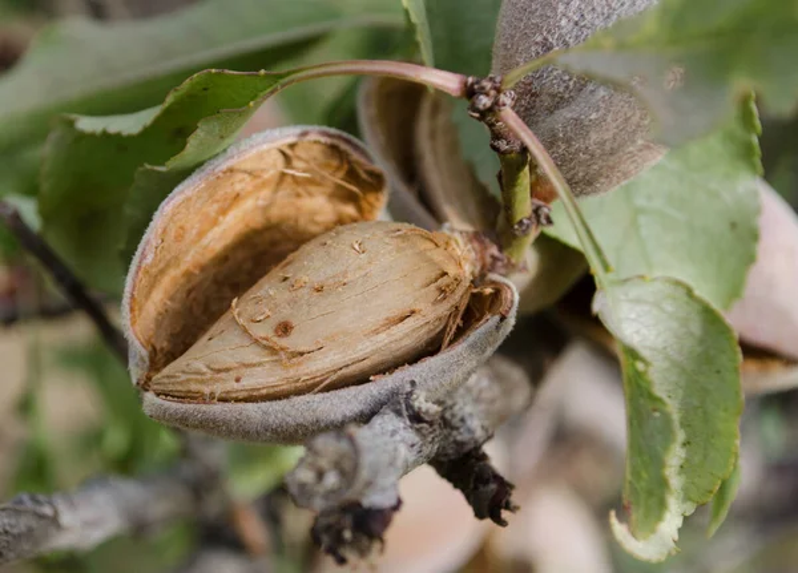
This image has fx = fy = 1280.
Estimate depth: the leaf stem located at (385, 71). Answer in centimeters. 12.9 centimetres
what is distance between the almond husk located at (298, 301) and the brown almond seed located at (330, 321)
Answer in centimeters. 0.4 centimetres
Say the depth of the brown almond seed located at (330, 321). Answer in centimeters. 13.0 centimetres
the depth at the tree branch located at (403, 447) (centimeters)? 11.7 centimetres
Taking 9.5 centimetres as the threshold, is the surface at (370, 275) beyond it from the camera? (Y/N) Y
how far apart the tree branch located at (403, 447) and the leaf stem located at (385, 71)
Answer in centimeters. 3.8 centimetres
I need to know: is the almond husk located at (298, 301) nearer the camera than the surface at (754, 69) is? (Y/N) N
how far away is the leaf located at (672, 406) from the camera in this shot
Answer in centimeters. 13.3 centimetres
